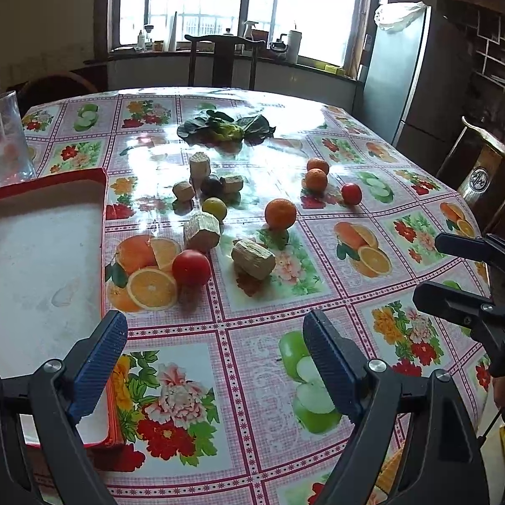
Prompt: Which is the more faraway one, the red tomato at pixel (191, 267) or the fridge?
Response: the fridge

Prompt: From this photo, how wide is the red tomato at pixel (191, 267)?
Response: around 0.032 m

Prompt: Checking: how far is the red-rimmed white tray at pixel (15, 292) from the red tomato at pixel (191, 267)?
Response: around 0.176 m

